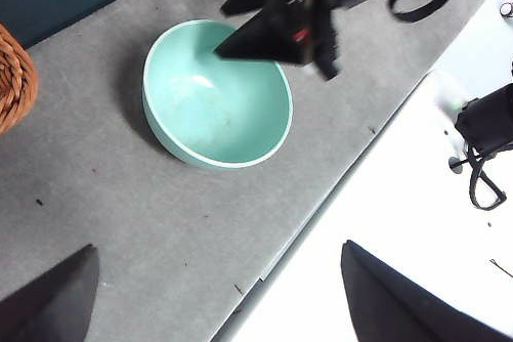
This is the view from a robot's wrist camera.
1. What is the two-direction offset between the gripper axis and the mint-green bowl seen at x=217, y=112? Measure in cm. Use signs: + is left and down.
[0.5, 4.3]
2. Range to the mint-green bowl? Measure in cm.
39.9
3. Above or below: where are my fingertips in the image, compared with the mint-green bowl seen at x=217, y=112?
below
